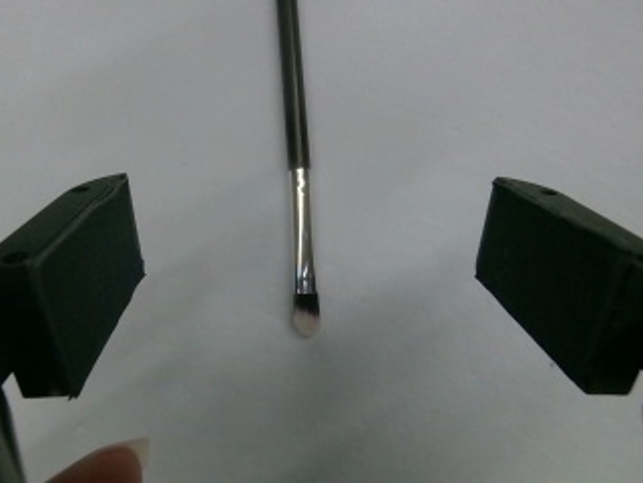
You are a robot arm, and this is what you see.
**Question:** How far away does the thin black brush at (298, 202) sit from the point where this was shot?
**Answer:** Maybe 5.8 in.

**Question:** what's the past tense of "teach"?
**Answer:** taught

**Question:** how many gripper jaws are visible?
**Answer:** There are two gripper jaws.

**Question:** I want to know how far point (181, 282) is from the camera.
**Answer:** It's about 5.5 in away.

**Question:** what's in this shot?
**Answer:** A slim brush with a dark handle and silver ferrule lies on a plain light surface between two black gripper jaws, with a fingertip at the bottom left.

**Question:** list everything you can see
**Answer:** A makeup brush, two dark gripper jaws and a fingertip, on a pale surface.

